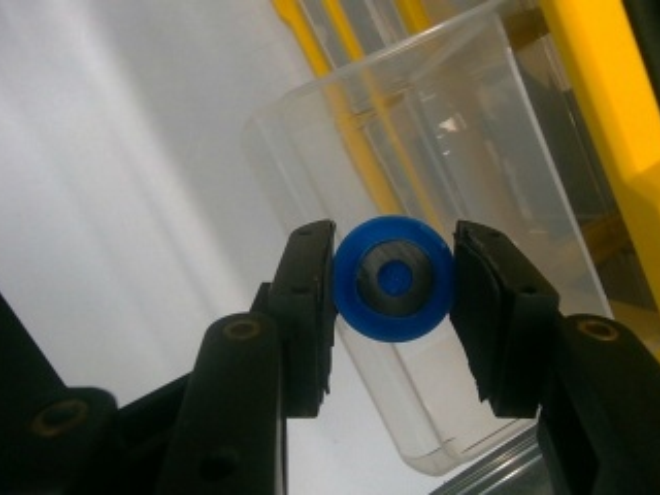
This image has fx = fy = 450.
The distance between the lens and the small blue disc @ (394, 310) is 9 cm.
Relative to the camera, the spot at pixel (137, 234) sits at a depth of 39 cm.
Subtracting the depth of the spot at pixel (609, 67) from that of the spot at pixel (36, 298) gives 27 cm.
Along the camera's viewing axis, the spot at pixel (234, 258) is 41 cm out.
